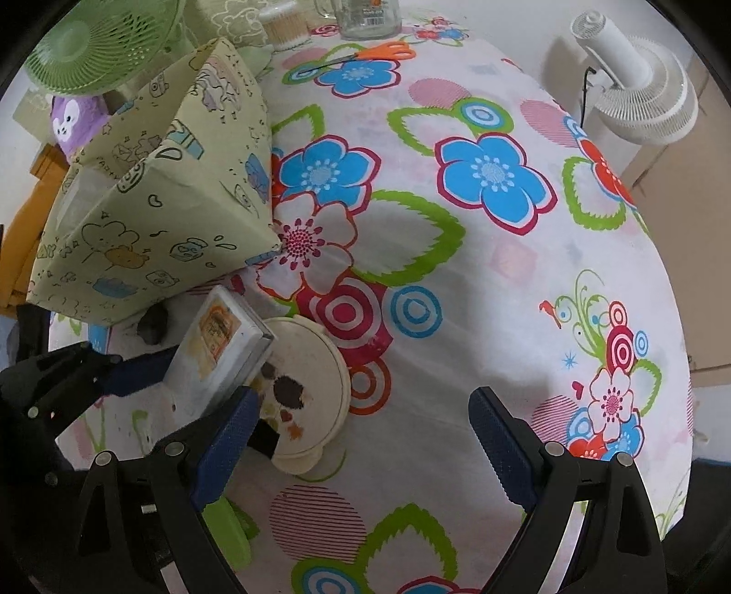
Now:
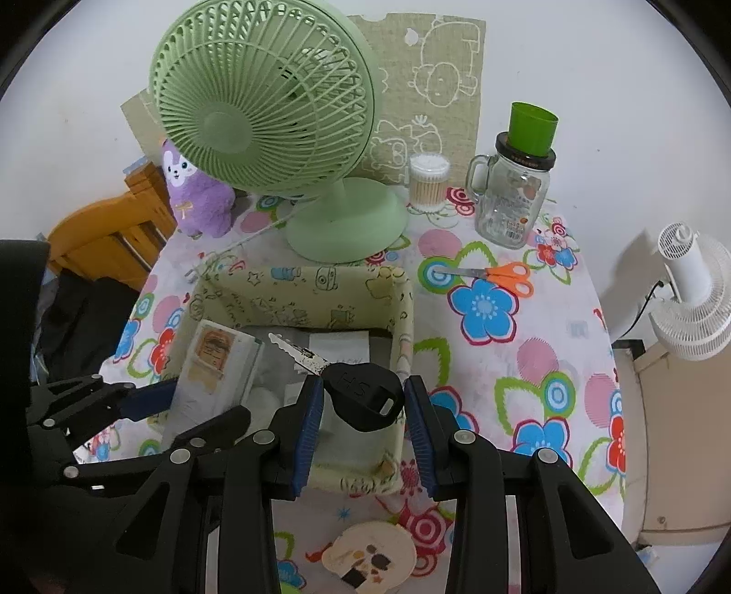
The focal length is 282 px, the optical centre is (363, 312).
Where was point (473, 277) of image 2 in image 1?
[342, 62]
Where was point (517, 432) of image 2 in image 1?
[440, 151]
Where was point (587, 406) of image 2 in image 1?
[532, 124]
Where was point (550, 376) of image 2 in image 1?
[463, 101]
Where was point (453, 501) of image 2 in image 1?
[376, 255]
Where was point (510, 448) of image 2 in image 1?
[436, 169]
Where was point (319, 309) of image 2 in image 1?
[166, 122]
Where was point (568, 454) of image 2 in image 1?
[535, 171]
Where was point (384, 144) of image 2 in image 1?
[237, 18]
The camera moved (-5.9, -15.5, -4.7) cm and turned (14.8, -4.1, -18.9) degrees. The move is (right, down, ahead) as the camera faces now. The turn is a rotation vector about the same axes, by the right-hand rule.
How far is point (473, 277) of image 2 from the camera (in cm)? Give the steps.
In image 1: (342, 62)
Lens distortion: too large to triangulate
Depth by eye ≈ 31.8 cm
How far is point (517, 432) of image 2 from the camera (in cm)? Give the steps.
In image 1: (440, 151)
Lens distortion: too large to triangulate
Depth by eye ≈ 22.2 cm
